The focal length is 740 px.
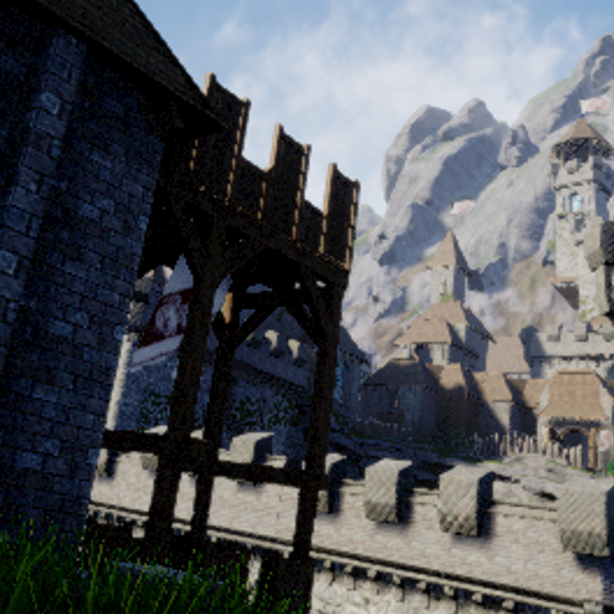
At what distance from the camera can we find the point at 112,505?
38287 mm

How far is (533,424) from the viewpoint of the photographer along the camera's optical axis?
7926 centimetres

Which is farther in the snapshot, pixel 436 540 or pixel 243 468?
pixel 436 540

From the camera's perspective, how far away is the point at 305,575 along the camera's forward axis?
48.5 ft

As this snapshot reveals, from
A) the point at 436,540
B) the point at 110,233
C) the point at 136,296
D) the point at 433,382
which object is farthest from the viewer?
the point at 433,382

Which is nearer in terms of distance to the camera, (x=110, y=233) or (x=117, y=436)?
(x=110, y=233)

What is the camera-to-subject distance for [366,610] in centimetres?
2941

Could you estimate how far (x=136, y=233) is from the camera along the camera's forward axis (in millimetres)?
9442

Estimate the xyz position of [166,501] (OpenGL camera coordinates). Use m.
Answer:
(-2.34, -3.07, -12.15)

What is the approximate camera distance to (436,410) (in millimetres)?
78668

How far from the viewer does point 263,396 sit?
2465 inches

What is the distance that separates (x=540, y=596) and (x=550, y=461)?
141ft

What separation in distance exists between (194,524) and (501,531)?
1368 centimetres

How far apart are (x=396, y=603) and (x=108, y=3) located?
24780mm

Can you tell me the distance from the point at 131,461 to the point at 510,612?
19.6m

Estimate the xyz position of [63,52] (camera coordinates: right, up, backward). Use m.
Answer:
(-2.86, 2.99, -8.13)

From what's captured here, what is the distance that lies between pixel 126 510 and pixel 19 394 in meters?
31.6

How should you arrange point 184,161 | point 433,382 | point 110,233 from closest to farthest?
point 110,233 → point 184,161 → point 433,382

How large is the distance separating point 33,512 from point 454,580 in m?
21.9

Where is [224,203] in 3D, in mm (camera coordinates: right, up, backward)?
(-1593, 1948, -13587)

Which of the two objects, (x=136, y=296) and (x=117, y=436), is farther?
(x=136, y=296)

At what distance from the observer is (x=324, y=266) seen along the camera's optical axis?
52.4 feet

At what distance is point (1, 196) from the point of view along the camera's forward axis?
7645 mm
